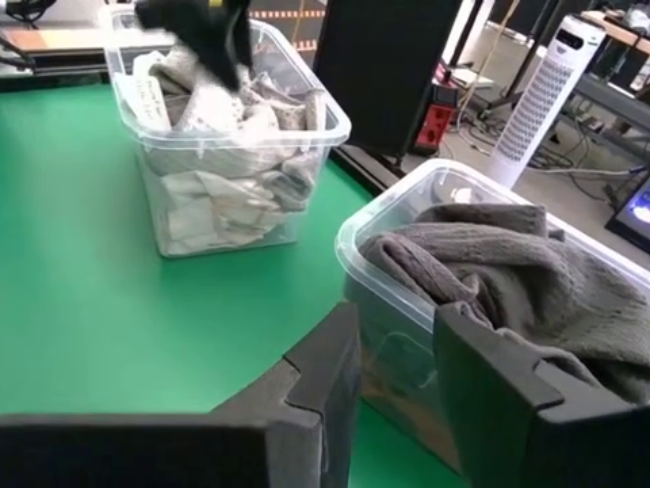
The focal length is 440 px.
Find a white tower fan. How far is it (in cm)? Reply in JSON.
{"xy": [577, 38], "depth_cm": 176.7}
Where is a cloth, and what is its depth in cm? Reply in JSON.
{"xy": [478, 258], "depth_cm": 30.0}
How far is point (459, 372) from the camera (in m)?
0.084
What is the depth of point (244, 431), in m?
0.034
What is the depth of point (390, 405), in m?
0.362
